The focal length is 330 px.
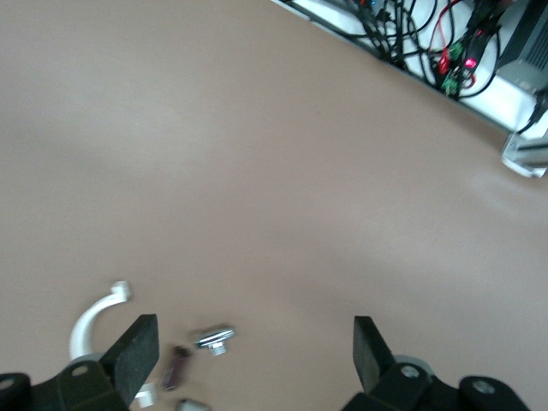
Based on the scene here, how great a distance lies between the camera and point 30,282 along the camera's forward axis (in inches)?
19.92

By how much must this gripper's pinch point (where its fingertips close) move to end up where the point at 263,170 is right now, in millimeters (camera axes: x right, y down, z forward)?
(-10, -122, 353)

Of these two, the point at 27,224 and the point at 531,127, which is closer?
the point at 27,224

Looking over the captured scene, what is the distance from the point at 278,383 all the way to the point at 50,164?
1.633 ft

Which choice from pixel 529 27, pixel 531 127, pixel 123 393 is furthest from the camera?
pixel 531 127

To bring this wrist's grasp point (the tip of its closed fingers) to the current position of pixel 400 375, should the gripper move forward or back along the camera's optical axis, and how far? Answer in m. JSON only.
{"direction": "back", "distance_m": 0.060}

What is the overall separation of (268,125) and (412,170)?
0.242 m

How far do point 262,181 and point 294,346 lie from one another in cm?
27.6

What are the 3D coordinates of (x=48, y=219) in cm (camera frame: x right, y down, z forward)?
(-34.7, 1.6, 50.0)

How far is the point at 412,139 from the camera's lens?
1.737 ft

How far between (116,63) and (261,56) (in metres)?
0.215

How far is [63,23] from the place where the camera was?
0.477 meters

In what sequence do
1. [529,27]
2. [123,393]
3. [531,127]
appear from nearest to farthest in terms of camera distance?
1. [123,393]
2. [529,27]
3. [531,127]

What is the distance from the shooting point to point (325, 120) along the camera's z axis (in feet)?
1.696

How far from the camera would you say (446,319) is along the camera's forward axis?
56.1 centimetres

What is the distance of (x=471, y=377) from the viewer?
10.4 centimetres

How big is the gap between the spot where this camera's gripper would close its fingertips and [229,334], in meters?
0.390

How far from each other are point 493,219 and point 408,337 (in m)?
0.244

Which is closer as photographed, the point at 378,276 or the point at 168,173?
the point at 168,173

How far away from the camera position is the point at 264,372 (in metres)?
0.546

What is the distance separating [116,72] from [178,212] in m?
0.227

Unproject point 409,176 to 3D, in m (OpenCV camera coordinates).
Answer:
(0.215, -0.052, 0.535)

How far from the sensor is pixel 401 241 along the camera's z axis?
0.543 meters

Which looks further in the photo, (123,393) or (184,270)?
(184,270)

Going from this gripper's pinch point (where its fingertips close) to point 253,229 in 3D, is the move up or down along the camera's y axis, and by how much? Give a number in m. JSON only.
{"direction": "up", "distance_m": 0.031}

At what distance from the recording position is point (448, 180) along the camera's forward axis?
54.0 centimetres

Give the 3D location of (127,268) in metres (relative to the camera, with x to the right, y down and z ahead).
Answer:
(-0.233, 0.092, 0.515)
